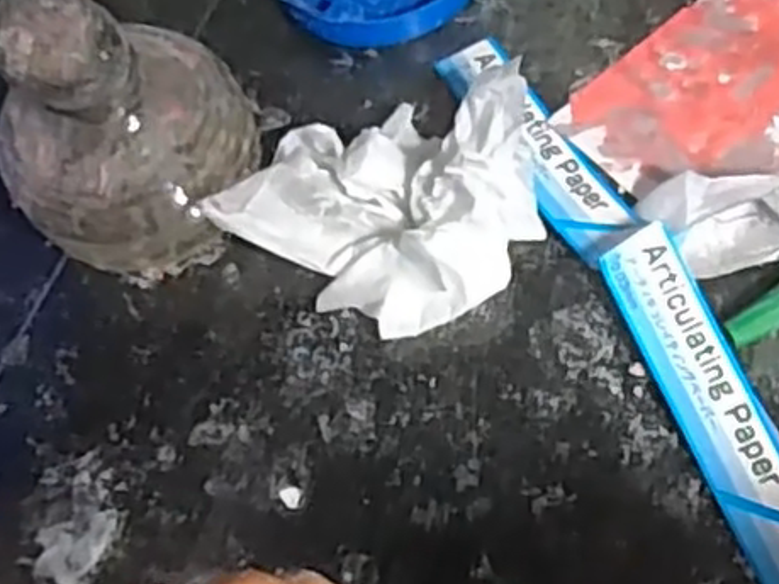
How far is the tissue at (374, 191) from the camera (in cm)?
34.7
